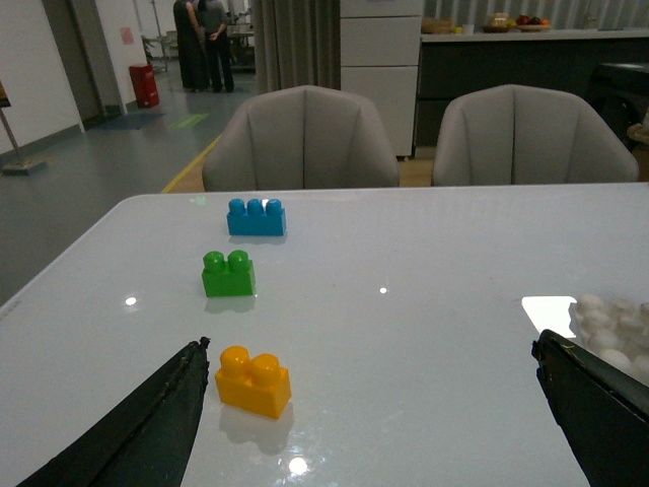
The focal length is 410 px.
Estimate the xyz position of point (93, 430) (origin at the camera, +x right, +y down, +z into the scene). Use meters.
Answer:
(-0.040, 0.032, 0.070)

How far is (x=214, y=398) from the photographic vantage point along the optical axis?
0.40 metres

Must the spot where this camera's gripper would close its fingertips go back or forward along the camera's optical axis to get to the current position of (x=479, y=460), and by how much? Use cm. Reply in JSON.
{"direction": "forward", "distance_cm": 23.6}

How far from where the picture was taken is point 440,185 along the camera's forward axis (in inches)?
37.55

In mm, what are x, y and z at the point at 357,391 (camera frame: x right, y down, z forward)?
(33, 141, 404)

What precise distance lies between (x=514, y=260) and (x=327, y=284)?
0.954 feet

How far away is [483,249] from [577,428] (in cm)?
60.0

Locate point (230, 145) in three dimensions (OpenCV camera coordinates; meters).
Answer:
(-0.234, -0.259, 1.005)

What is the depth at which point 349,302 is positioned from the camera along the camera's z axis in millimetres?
533

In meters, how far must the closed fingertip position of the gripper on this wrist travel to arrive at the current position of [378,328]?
0.40

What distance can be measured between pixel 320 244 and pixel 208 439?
0.38 m

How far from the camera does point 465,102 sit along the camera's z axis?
40.27 inches

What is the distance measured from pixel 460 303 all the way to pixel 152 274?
44.3cm

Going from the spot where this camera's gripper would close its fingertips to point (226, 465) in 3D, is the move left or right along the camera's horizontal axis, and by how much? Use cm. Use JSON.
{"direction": "left", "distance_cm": 9.2}

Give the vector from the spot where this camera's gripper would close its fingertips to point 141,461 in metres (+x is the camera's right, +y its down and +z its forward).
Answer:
(-0.041, 0.016, -0.031)

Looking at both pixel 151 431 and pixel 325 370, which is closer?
pixel 151 431

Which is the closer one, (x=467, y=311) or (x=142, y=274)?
(x=467, y=311)

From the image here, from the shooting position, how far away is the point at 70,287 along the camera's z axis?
58.6 cm

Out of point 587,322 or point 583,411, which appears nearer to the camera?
point 583,411

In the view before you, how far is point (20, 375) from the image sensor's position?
439mm

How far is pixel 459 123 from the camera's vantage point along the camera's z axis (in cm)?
100.6

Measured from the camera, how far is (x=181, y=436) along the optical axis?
0.09 m

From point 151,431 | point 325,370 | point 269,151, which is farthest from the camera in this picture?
point 269,151

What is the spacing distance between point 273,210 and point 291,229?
6.2cm

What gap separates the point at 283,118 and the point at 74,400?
0.81 m

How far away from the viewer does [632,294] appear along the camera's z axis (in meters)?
0.53

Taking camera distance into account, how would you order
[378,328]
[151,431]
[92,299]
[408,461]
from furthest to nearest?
1. [92,299]
2. [378,328]
3. [408,461]
4. [151,431]
